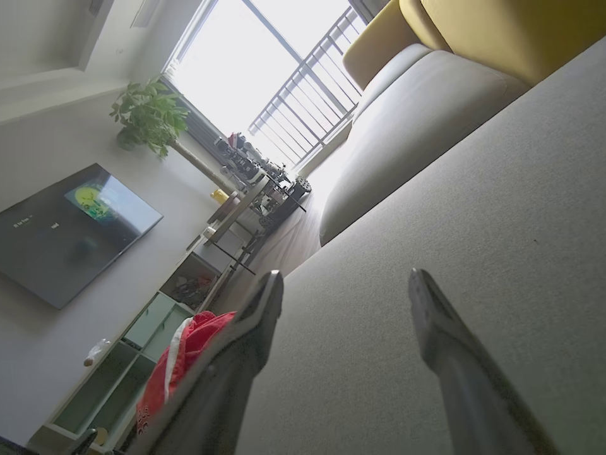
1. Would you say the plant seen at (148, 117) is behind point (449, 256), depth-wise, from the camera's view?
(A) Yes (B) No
(A) Yes
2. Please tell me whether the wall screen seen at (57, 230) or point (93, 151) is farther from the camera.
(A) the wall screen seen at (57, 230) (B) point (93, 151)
(B) point (93, 151)
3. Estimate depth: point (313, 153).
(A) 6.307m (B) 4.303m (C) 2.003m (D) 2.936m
(B) 4.303m
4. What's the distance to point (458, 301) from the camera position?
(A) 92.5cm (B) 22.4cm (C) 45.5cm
(B) 22.4cm
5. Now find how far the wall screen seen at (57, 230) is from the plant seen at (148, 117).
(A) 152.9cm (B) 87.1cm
(A) 152.9cm
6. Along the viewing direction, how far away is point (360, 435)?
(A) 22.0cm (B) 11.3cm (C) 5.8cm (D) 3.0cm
(A) 22.0cm
